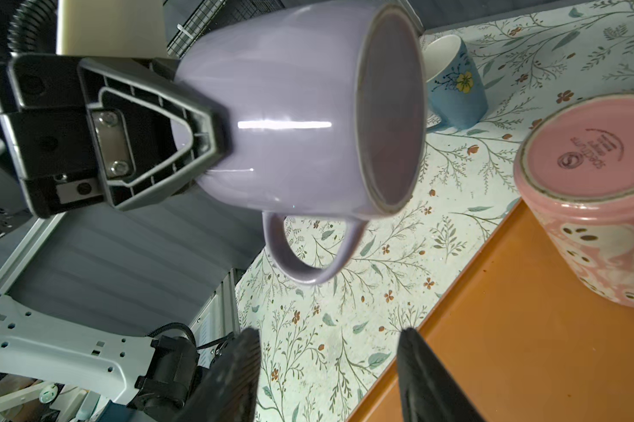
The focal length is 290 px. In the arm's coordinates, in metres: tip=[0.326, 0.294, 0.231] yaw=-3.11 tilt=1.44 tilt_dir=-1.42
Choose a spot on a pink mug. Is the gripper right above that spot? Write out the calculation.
Pink mug: pixel (629, 202)
Spot straight below the gripper: below the picture
Error right in the picture ≈ 0.112 m
Error up in the picture ≈ 0.058 m
Picture right, in the arm's axes = (cos(yaw), sin(yaw)) = (cos(-3.11), sin(-3.11)) = (-1.000, -0.032)
Picture up, in the arm's axes = (-sin(yaw), cos(yaw)) = (0.032, -1.000)
Move = error right · picture right + error up · picture up = 0.112 · (-1.000, -0.032) + 0.058 · (0.032, -1.000) = (-0.110, -0.062) m
New position = tip + move = (0.326, 0.294) + (-0.110, -0.062) = (0.216, 0.232) m
Length of the move = √((-0.110)² + (-0.062)²) = 0.126 m
Lined up (within 0.02 m)? 0.126 ≥ 0.02, so no
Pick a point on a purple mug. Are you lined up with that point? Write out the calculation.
Purple mug: pixel (297, 104)
Spot straight below the gripper: below the picture
Error right in the picture ≈ 0.033 m
Error up in the picture ≈ 0.040 m
Picture right, in the arm's axes = (cos(yaw), sin(yaw)) = (cos(-3.11), sin(-3.11)) = (-1.000, -0.032)
Picture up, in the arm's axes = (-sin(yaw), cos(yaw)) = (0.032, -1.000)
Move = error right · picture right + error up · picture up = 0.033 · (-1.000, -0.032) + 0.040 · (0.032, -1.000) = (-0.032, -0.041) m
New position = tip + move = (0.326, 0.294) + (-0.032, -0.041) = (0.294, 0.253) m
Length of the move = √((-0.032)² + (-0.041)²) = 0.052 m
Lined up (within 0.02 m)? 0.052 ≥ 0.02, so no
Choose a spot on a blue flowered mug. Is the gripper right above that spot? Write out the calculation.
Blue flowered mug: pixel (454, 77)
Spot straight below the gripper: below the picture
Error right in the picture ≈ 0.101 m
Error up in the picture ≈ 0.305 m
Picture right, in the arm's axes = (cos(yaw), sin(yaw)) = (cos(-3.11), sin(-3.11)) = (-1.000, -0.032)
Picture up, in the arm's axes = (-sin(yaw), cos(yaw)) = (0.032, -1.000)
Move = error right · picture right + error up · picture up = 0.101 · (-1.000, -0.032) + 0.305 · (0.032, -1.000) = (-0.091, -0.308) m
New position = tip + move = (0.326, 0.294) + (-0.091, -0.308) = (0.235, -0.014) m
Length of the move = √((-0.091)² + (-0.308)²) = 0.321 m
Lined up (within 0.02 m)? 0.321 ≥ 0.02, so no
